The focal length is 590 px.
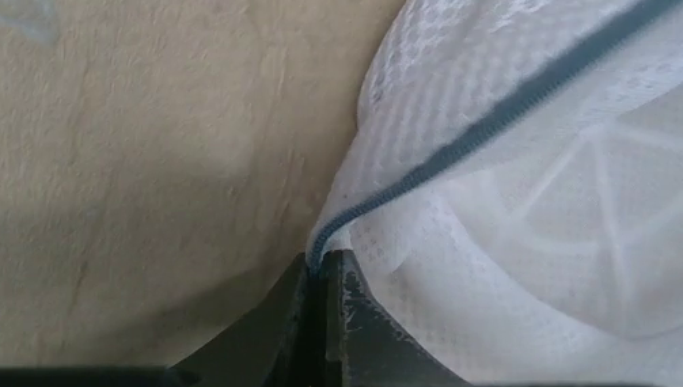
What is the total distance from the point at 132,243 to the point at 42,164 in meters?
0.026

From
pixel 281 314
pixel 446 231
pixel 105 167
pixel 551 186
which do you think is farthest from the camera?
pixel 551 186

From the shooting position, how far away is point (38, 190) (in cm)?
12.1

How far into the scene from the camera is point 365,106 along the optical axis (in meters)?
0.149

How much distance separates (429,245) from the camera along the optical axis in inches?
5.97

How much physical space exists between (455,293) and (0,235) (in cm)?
10.8

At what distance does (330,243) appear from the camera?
137mm

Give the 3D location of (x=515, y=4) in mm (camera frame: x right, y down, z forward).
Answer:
(42, -46, 138)

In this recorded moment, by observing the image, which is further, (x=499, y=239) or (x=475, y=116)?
(x=499, y=239)

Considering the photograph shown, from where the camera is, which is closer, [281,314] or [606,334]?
[281,314]

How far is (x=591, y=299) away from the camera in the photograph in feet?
0.602

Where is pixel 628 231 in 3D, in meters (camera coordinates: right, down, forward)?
(0.093, 0.012, 0.187)

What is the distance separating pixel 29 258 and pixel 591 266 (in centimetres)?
15.7

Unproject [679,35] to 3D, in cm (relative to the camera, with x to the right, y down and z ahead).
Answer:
(8.2, -3.8, 13.6)

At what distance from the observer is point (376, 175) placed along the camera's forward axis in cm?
13.0

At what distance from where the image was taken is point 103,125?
0.406 feet

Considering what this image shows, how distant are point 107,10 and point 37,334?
0.233ft

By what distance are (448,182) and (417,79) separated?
2.9cm

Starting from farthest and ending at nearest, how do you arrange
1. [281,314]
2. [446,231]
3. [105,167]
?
[446,231], [105,167], [281,314]

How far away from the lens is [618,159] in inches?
7.19

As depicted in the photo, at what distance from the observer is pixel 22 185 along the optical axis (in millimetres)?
119

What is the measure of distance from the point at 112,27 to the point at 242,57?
29 millimetres
